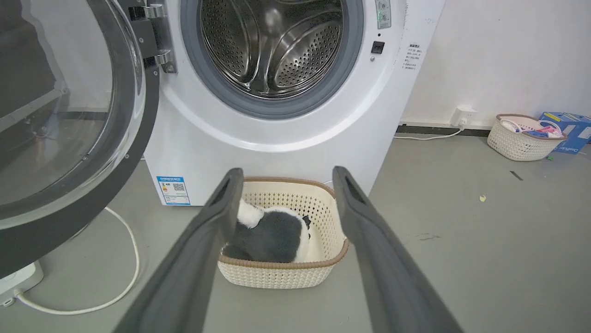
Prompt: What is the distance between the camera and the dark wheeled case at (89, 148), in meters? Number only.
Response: Dark wheeled case not found.

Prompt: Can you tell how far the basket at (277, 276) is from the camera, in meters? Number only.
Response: 0.459

